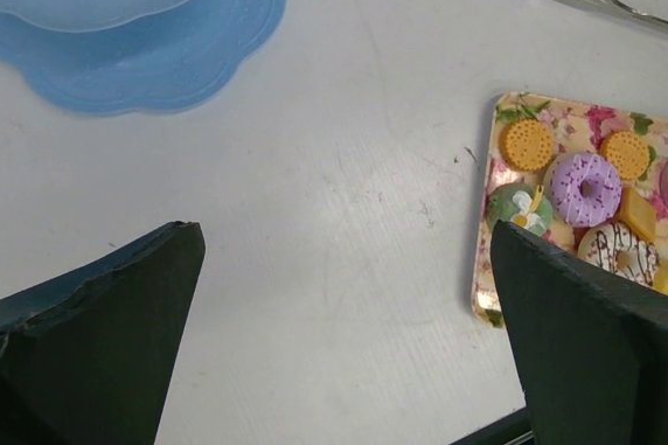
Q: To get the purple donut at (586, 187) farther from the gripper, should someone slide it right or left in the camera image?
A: right
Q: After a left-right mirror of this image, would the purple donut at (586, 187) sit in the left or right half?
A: left
